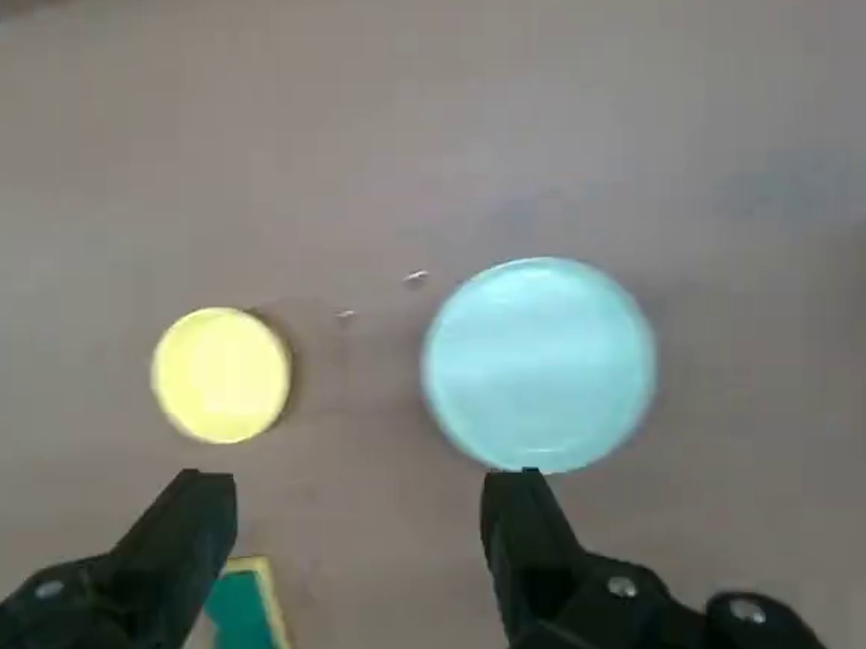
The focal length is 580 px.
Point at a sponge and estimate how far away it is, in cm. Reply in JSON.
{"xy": [249, 609], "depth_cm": 54.9}
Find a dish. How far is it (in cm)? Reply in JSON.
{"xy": [223, 374], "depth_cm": 53.6}
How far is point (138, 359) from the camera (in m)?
0.555
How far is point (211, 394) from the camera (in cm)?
53.9
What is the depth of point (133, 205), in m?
0.539
